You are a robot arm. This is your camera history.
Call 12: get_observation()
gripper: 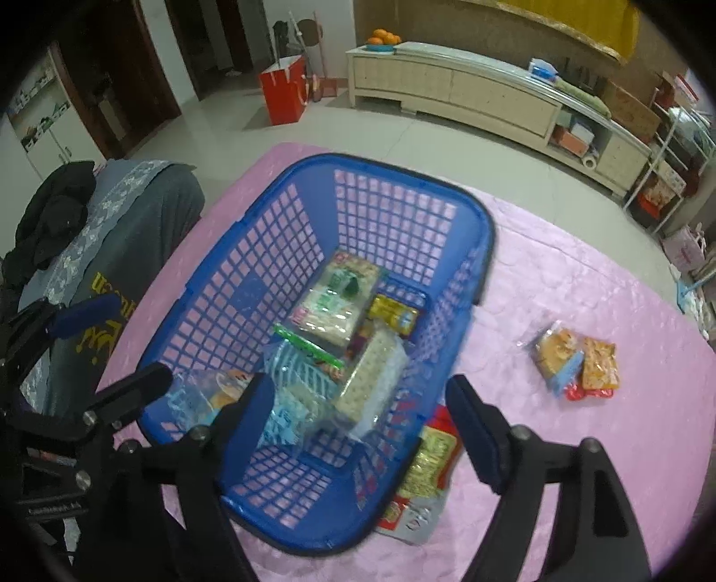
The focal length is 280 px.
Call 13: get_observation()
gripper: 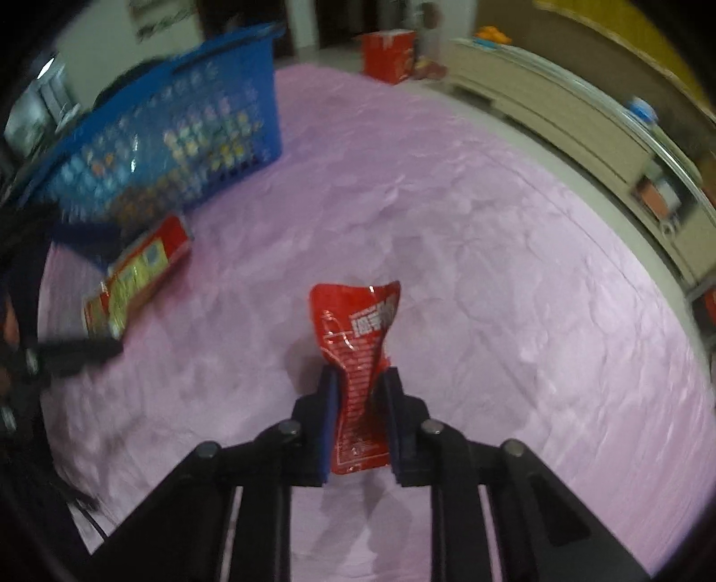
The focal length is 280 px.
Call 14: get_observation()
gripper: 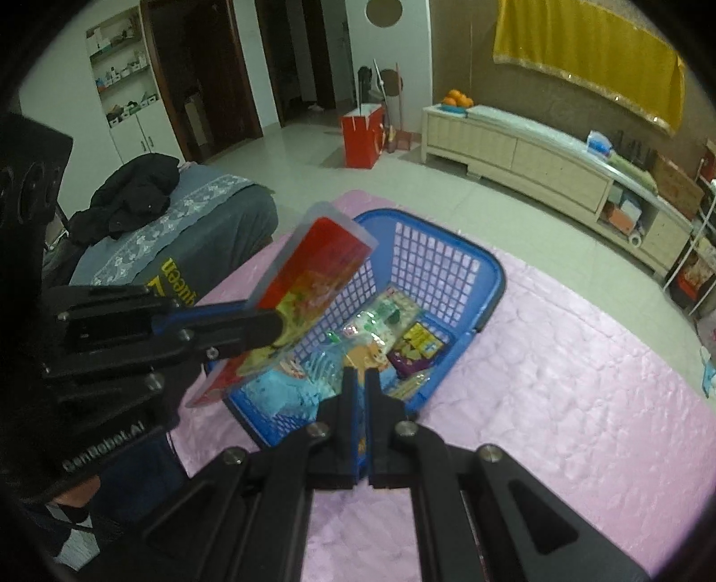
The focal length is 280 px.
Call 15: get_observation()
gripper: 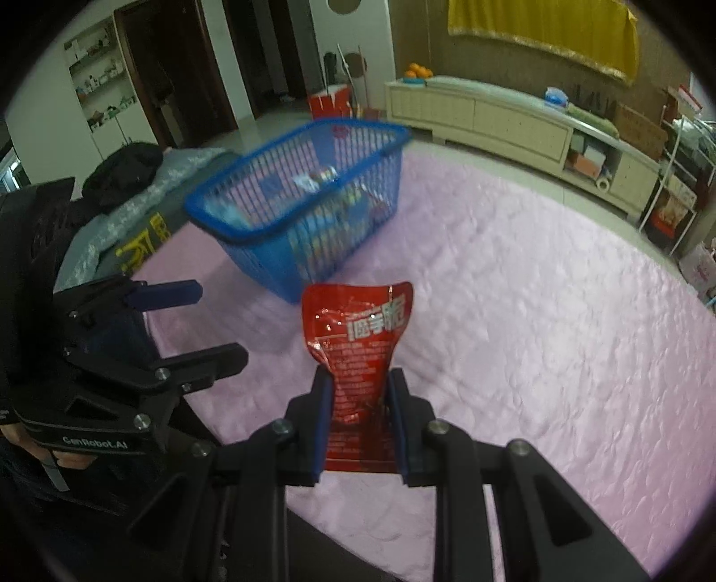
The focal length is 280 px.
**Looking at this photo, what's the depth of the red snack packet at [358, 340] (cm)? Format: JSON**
{"answer_cm": 11.2}

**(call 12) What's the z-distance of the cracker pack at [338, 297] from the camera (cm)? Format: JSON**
{"answer_cm": 25.8}

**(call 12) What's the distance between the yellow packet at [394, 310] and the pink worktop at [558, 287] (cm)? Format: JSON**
{"answer_cm": 22.4}

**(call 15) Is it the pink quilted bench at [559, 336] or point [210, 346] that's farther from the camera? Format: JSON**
{"answer": "point [210, 346]"}

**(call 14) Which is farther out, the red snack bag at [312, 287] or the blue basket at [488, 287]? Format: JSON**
{"answer": "blue basket"}

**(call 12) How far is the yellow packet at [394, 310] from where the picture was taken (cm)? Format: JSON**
{"answer_cm": 27.5}

